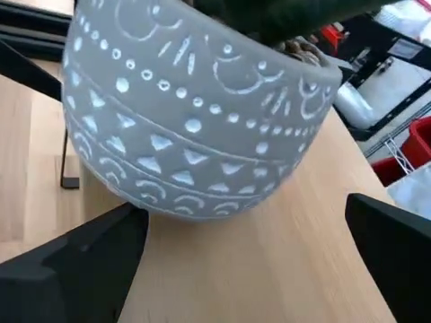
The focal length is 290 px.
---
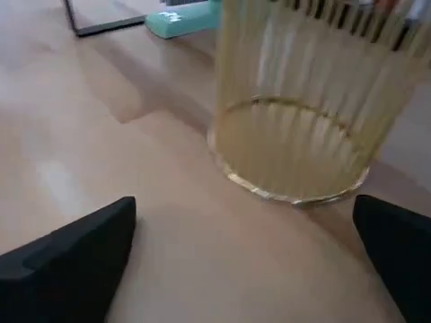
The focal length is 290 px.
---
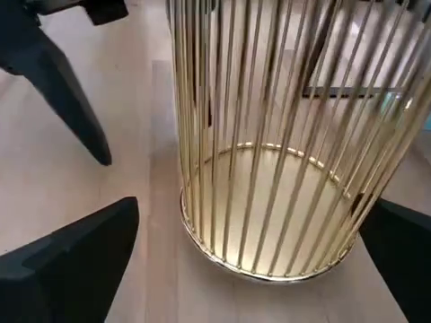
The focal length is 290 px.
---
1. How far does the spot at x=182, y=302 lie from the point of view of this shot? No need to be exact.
0.12m
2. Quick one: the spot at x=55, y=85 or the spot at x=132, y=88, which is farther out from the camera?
the spot at x=132, y=88
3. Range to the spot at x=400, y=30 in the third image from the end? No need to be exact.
1.27m
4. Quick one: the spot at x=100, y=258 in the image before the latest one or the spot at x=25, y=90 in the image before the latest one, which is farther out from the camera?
the spot at x=25, y=90 in the image before the latest one
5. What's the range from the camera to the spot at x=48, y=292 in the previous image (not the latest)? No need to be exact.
0.06m
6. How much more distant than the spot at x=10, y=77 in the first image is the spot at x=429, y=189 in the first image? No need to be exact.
0.86m
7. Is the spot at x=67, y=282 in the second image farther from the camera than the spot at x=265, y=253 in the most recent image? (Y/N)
N
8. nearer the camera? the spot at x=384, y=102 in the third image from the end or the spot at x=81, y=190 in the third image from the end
the spot at x=81, y=190 in the third image from the end
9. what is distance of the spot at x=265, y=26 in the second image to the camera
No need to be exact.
0.08m
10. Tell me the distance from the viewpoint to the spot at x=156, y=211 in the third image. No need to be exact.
0.15m
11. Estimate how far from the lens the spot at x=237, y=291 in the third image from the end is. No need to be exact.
0.27m
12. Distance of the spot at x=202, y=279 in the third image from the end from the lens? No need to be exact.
0.27m
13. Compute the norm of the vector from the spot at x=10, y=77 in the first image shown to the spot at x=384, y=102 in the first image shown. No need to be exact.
2.42m
